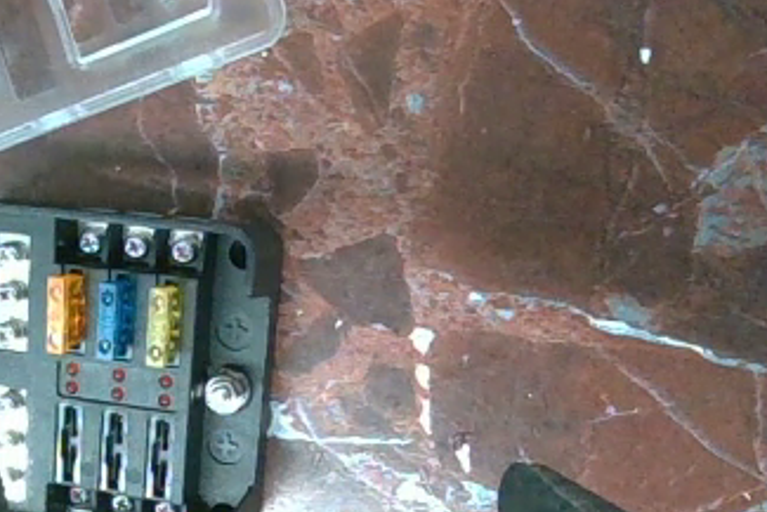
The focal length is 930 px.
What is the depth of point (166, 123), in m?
0.24
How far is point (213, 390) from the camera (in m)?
0.23
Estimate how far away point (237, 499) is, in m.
0.24
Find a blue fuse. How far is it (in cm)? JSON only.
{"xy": [116, 293], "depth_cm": 22.0}
